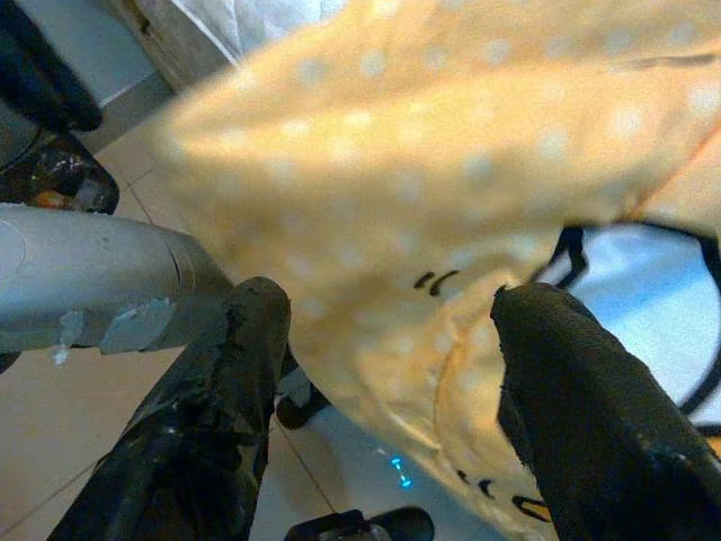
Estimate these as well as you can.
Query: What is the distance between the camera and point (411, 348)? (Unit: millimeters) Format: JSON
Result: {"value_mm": 224}
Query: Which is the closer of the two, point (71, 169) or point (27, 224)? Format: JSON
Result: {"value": "point (27, 224)"}
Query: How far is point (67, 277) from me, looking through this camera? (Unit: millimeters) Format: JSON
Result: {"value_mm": 250}
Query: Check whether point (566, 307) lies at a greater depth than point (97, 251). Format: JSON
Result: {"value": false}
